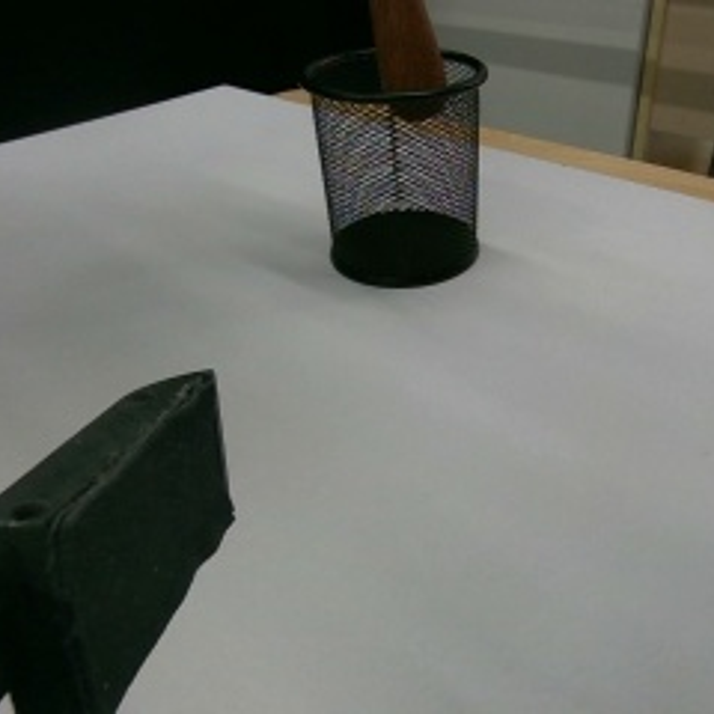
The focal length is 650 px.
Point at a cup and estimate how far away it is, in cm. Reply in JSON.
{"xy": [400, 168], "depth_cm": 29.8}
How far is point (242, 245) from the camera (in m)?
0.38
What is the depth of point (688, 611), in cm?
18.4
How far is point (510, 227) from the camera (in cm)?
39.0
